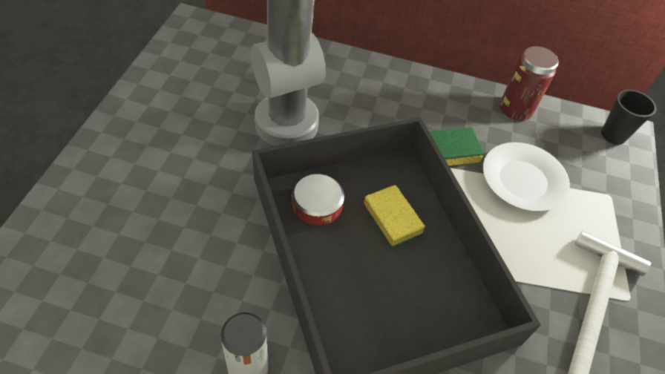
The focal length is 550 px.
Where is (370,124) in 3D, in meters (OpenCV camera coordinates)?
(0.073, -0.119, 1.049)

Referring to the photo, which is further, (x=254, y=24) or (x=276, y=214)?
(x=254, y=24)

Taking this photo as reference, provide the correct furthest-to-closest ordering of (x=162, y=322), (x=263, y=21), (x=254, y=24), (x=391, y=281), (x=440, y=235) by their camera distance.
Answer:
(x=263, y=21)
(x=254, y=24)
(x=440, y=235)
(x=391, y=281)
(x=162, y=322)

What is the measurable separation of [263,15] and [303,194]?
2.132 ft

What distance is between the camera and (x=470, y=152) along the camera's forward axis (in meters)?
0.99

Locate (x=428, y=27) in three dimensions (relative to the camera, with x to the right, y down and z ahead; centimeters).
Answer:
(21.8, -36.2, 125.1)

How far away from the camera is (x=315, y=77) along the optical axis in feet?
2.95

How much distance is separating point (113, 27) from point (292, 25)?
64.84 inches

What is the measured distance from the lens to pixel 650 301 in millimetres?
866

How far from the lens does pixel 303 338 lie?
2.581ft

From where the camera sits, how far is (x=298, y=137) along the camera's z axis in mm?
976

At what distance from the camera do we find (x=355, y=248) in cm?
87.8

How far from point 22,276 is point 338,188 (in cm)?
49.0

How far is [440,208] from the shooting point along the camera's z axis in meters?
0.94

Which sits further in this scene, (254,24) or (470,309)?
(254,24)

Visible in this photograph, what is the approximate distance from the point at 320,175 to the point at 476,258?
28.3 cm

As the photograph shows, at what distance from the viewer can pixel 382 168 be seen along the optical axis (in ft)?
3.22
